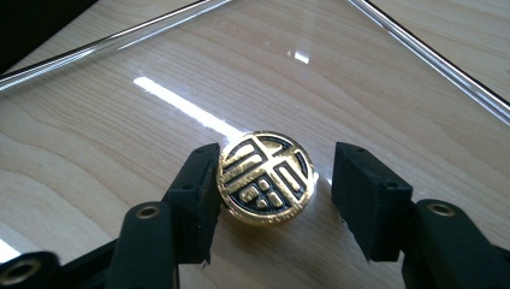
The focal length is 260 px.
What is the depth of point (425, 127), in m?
0.130
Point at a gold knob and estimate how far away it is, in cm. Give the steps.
Pixel: (265, 176)
Endpoints: (244, 135), (286, 219)
Size in the image = sqrt((286 - 244)**2 + (219 - 135)**2) = 94 px
Real size ~ 3.1 cm
Distance = focal length * real size / size in the image = 260 * 3.1 / 94 = 8.6 cm
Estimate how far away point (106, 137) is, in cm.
12.8
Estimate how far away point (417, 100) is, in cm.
13.7
